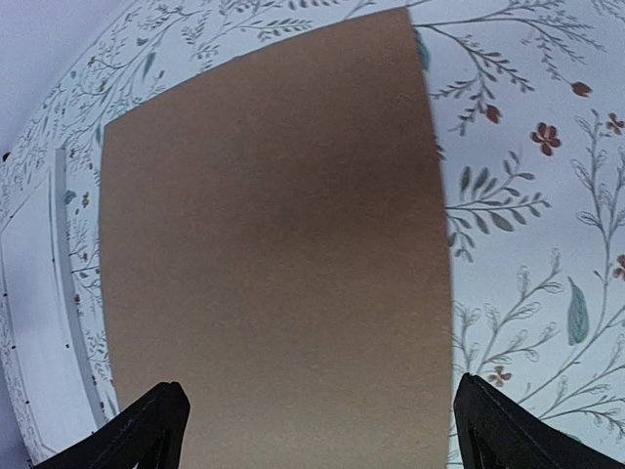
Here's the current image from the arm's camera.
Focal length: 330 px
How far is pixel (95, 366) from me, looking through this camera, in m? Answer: Approx. 0.287 meters.
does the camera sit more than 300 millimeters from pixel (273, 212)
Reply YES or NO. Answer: NO.
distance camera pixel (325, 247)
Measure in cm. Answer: Approx. 18.4 centimeters.
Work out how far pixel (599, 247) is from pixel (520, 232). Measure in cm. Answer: Approx. 4.6 centimeters.
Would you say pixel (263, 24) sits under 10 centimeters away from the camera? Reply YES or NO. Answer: NO.
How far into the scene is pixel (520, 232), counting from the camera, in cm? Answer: Approx. 14.2 centimeters.
